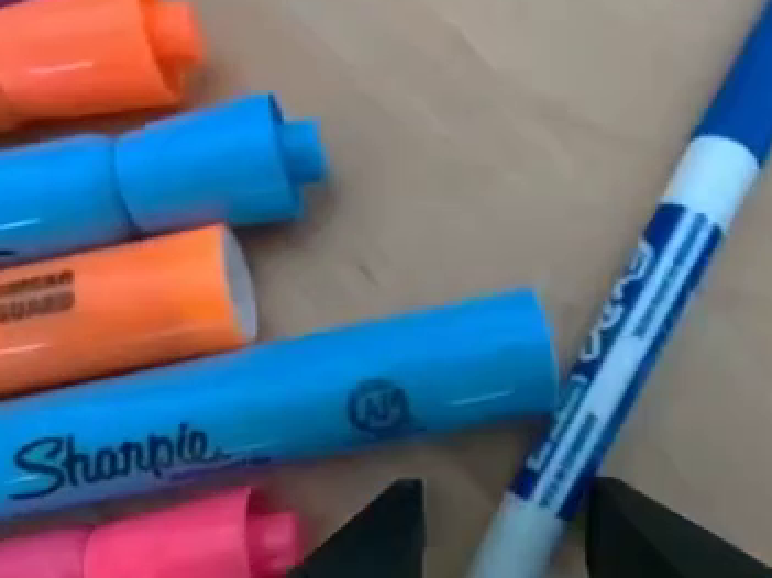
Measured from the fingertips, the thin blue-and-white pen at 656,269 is 42 mm away.
